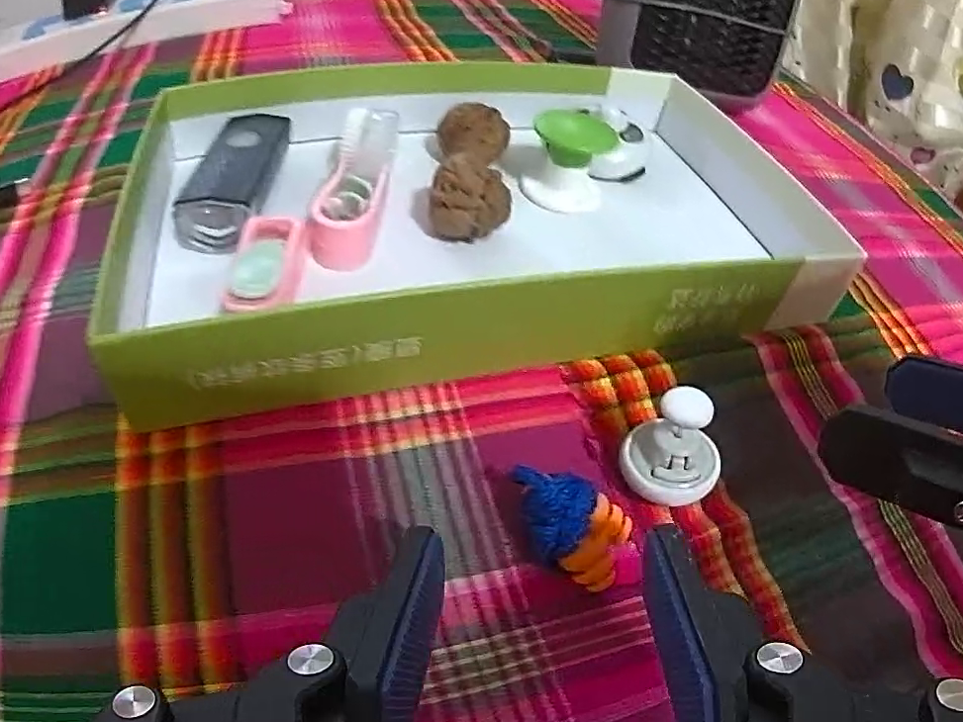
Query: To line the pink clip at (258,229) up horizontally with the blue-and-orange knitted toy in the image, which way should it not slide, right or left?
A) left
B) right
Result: A) left
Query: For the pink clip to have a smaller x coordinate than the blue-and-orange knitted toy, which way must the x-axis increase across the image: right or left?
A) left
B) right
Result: B) right
